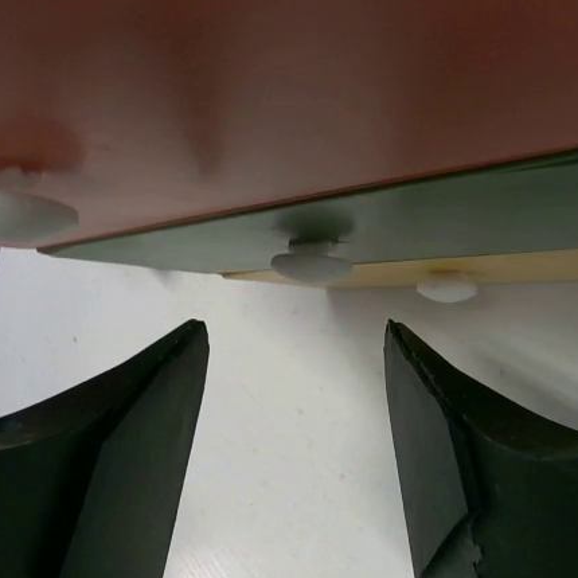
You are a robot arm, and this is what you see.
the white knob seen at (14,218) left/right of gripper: left
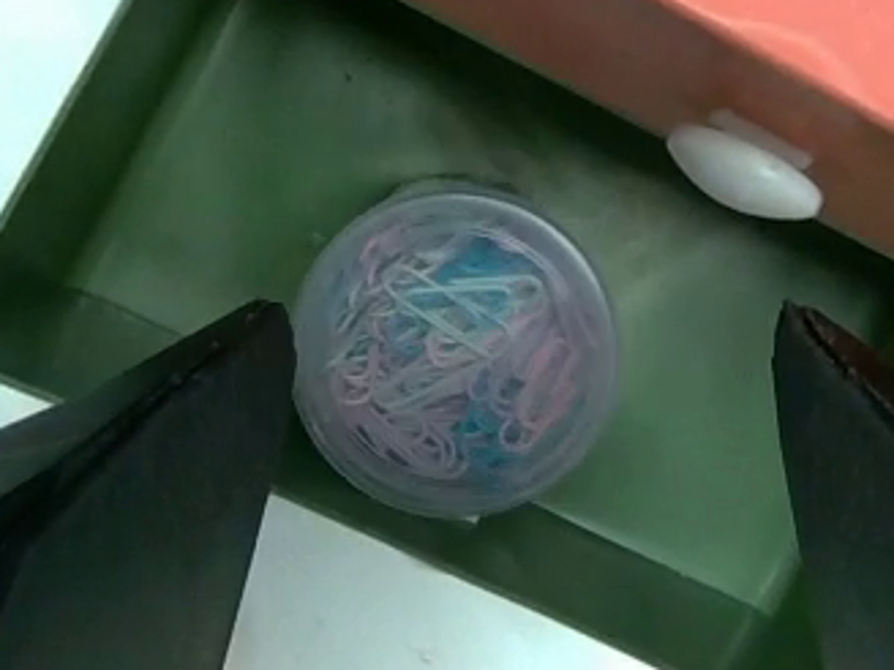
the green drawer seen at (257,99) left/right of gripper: left
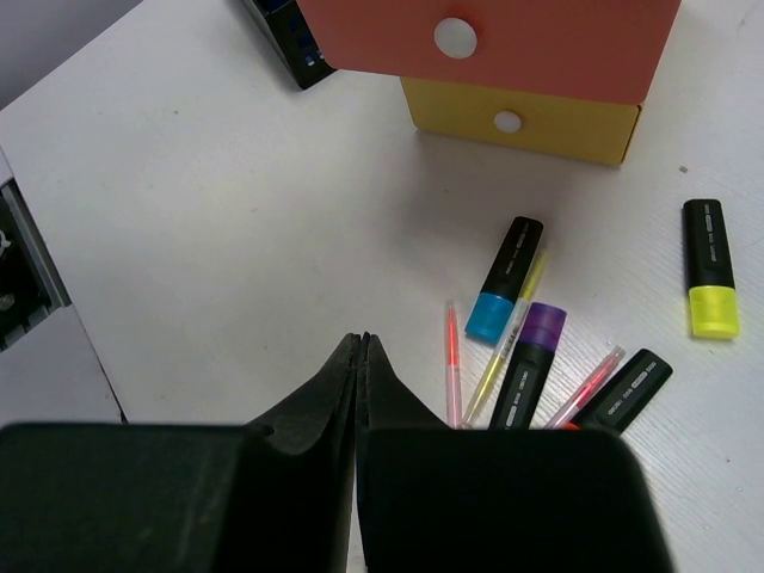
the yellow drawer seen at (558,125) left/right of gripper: right
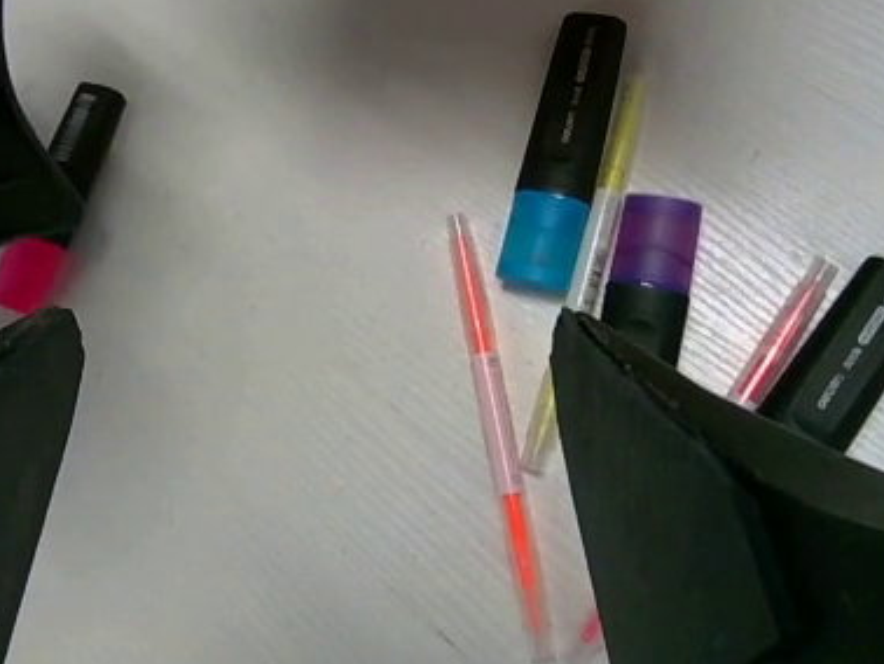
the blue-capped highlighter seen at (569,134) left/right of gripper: right
